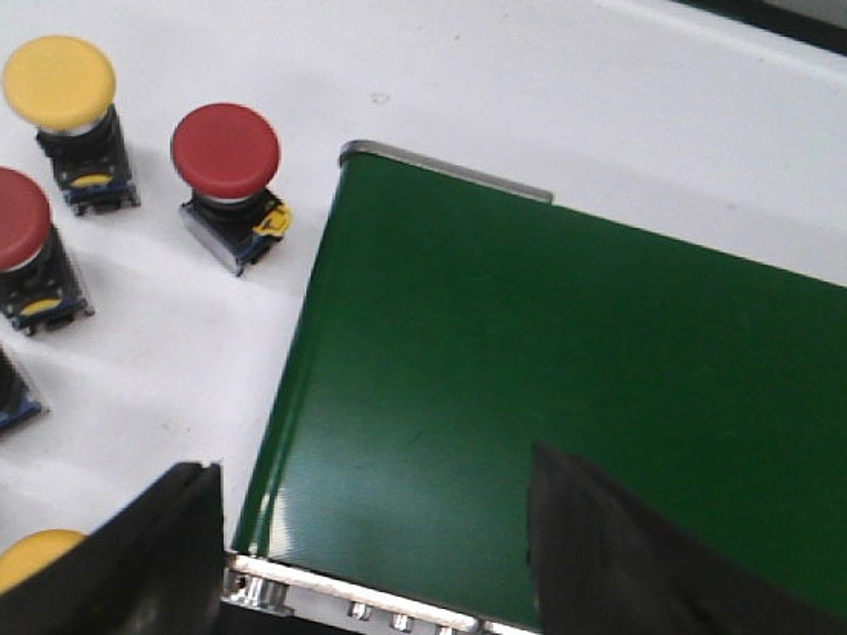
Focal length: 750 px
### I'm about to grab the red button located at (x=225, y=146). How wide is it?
Roughly 3.7 cm.

